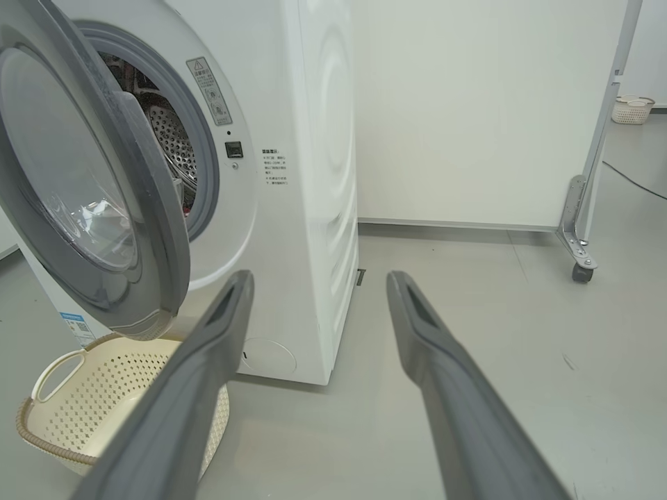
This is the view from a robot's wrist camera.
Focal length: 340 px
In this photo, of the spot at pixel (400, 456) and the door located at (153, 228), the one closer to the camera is the door located at (153, 228).
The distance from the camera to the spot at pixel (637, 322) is 787 millimeters.
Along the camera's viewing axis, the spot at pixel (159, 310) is 373 millimeters out.
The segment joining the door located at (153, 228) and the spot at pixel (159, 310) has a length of 115 millimeters.
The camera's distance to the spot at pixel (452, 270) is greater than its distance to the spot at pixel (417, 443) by 455 millimeters.
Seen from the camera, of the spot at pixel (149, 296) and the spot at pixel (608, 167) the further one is the spot at pixel (608, 167).
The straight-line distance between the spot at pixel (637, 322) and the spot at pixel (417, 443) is 612 millimeters.
